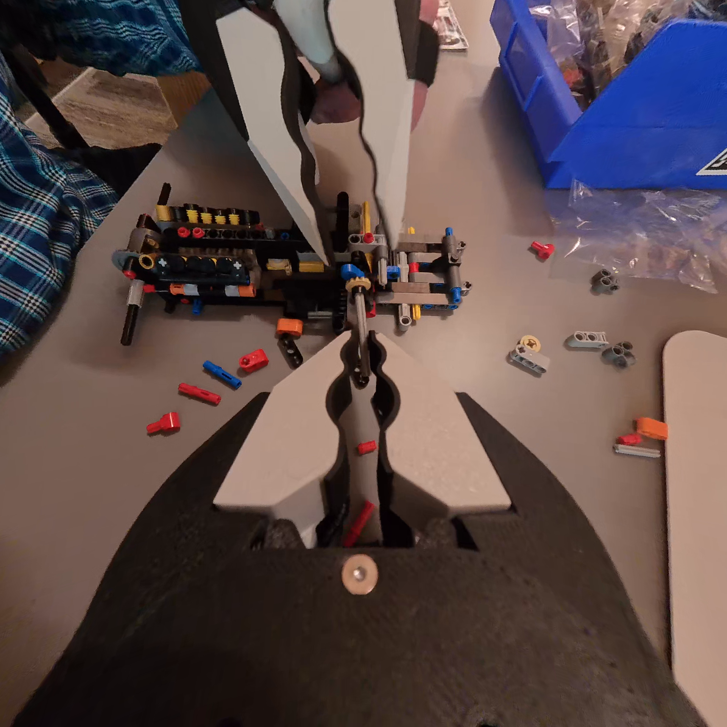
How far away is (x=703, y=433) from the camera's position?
0.578 feet

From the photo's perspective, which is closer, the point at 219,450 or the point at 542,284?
the point at 219,450

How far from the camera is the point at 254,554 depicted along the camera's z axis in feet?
0.169

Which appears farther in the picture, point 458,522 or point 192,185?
point 192,185

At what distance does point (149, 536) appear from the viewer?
58mm

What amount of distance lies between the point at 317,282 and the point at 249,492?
0.146 metres

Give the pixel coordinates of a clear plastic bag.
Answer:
(649,236)

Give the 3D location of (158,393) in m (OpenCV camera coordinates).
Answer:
(-0.115, 0.017, 0.172)

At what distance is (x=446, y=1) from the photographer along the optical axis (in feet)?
1.183

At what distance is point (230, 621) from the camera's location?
44 mm

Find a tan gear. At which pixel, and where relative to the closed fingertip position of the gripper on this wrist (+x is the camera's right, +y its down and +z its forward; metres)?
(356,284), offset (-0.004, -0.024, -0.001)

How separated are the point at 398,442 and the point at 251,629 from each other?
4.6 centimetres

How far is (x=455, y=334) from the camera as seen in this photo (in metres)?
0.197

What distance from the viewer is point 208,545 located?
0.186 feet

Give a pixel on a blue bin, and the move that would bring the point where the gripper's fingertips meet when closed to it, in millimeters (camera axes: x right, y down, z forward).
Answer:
[629,118], offset (170, -142, 43)

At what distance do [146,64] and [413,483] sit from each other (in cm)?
34.6

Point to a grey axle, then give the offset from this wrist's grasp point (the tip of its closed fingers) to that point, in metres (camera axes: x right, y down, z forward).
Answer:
(361, 315), offset (-0.002, -0.008, -0.005)

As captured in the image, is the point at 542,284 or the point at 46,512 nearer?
the point at 46,512

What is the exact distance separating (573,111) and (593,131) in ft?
0.065

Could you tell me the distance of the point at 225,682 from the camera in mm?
39

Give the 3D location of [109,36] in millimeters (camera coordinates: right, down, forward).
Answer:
(-176, -226, 211)
